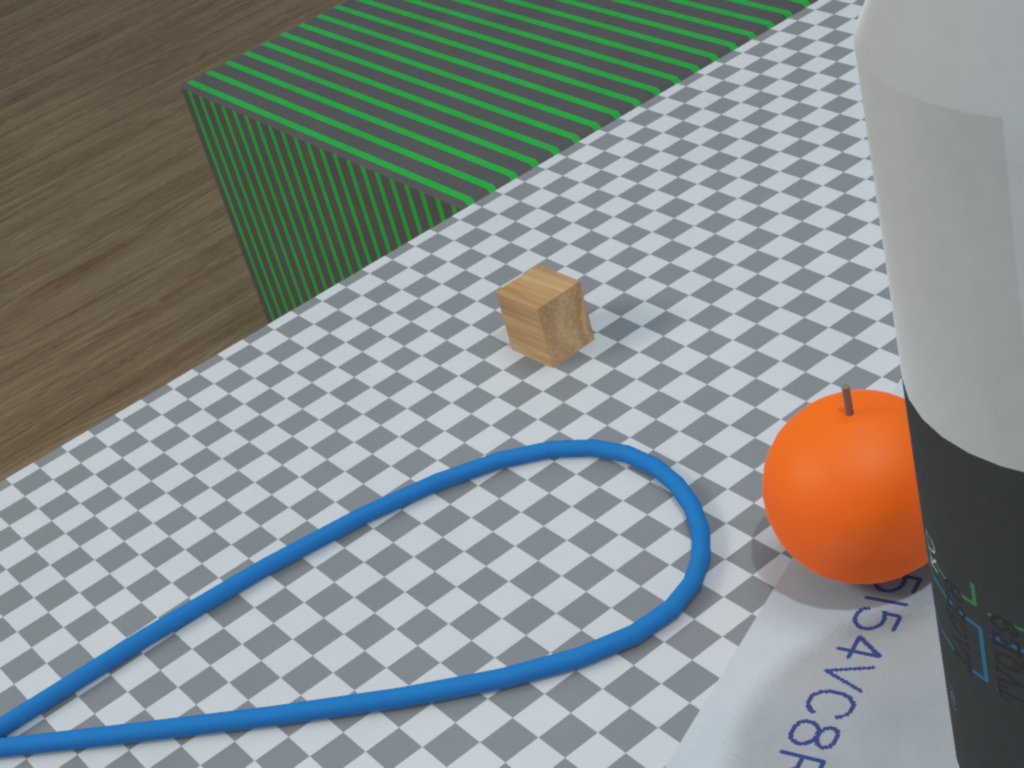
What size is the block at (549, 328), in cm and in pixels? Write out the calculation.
True size: about 4.0 cm
Endpoints: (532, 268), (559, 363)
Apparent size = sqrt((559 - 532)^2 + (363 - 268)^2) = 99 px
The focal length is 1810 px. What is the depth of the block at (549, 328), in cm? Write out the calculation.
Distance from the camera = focal length * true size / apparent size = 1810 * 4.0 / 99 = 73.1 cm
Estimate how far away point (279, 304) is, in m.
2.003
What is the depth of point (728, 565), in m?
0.583
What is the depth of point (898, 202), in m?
0.337
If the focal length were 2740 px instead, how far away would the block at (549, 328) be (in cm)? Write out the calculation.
Distance from the camera = focal length * true size / apparent size = 2740 * 4.0 / 99 = 110.7 cm
